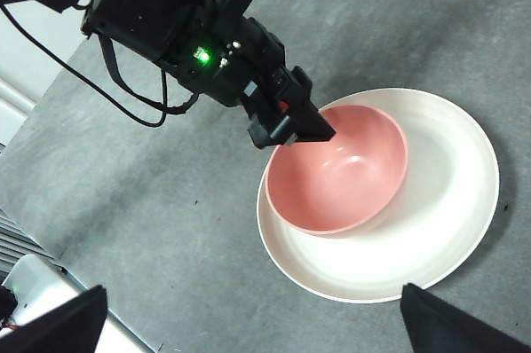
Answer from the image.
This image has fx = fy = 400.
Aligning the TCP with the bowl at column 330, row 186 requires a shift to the right.
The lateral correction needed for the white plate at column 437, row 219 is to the right.
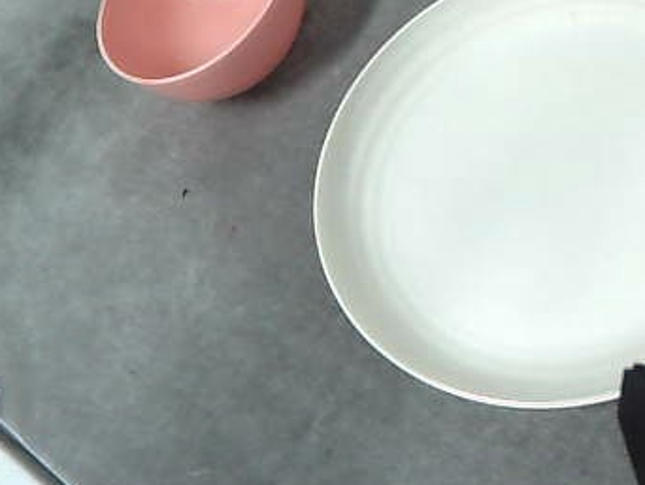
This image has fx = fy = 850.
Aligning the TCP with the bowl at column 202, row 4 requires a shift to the left.
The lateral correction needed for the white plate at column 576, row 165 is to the right.
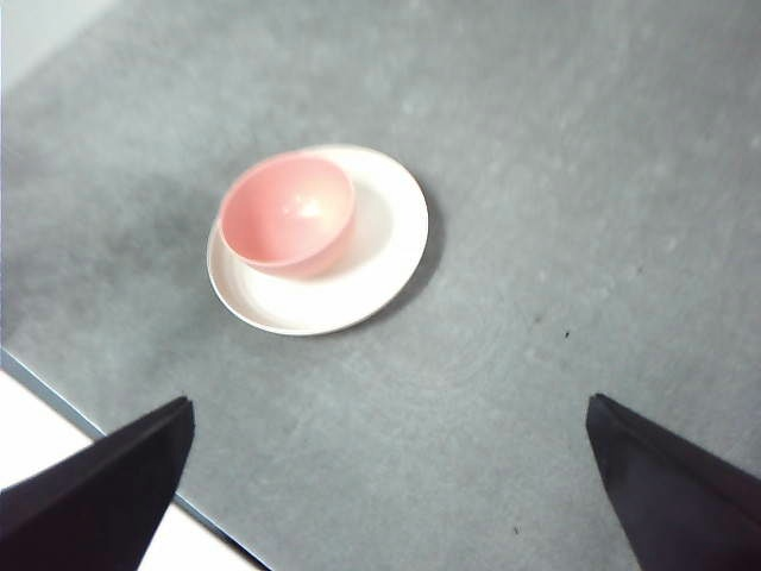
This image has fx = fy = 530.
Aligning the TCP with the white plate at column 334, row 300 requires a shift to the left.
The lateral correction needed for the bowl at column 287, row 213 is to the left.
